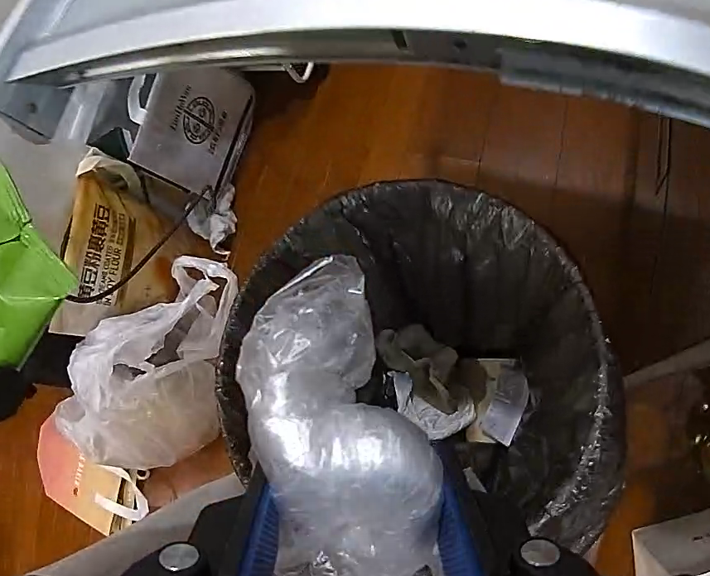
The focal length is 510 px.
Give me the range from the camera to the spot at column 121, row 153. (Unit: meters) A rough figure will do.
Approximately 0.76 m

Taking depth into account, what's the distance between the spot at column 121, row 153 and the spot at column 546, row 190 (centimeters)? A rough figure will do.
Approximately 70 cm

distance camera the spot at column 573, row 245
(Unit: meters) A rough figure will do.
Approximately 0.77 m

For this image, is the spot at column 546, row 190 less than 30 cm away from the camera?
No

